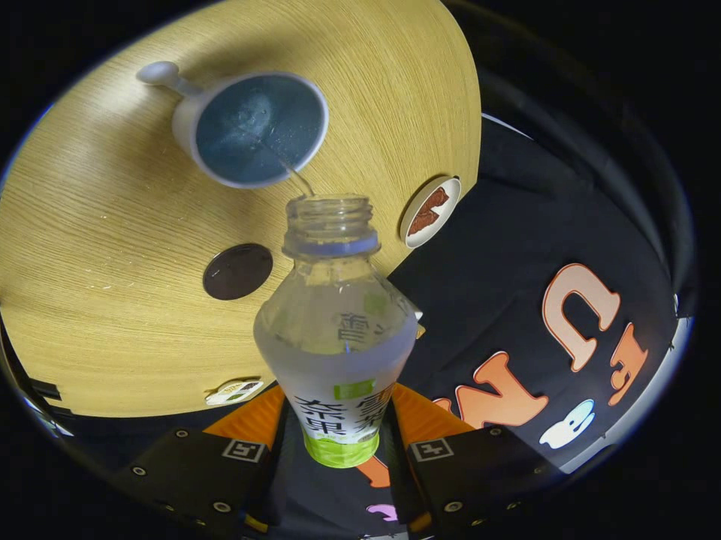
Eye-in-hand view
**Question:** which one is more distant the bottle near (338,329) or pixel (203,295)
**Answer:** pixel (203,295)

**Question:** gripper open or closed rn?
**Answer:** Closed around the bottle

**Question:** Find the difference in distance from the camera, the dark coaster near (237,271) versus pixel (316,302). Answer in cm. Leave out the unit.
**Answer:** 26.9

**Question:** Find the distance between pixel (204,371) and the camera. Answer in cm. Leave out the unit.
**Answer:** 46.6

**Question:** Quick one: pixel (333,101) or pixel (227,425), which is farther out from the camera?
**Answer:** pixel (333,101)

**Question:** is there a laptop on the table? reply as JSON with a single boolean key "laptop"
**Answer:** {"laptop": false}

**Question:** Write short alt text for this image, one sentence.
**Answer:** A gripper tips a clear plastic bottle to pour liquid into a cup on a wooden table.

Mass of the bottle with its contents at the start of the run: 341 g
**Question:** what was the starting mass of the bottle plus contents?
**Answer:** 341 g

